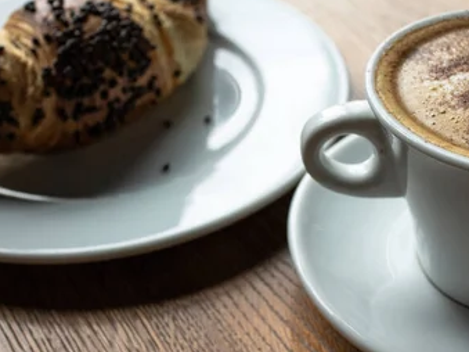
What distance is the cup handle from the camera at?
Approx. 380 millimeters
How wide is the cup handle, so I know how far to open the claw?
Approx. 27 millimeters
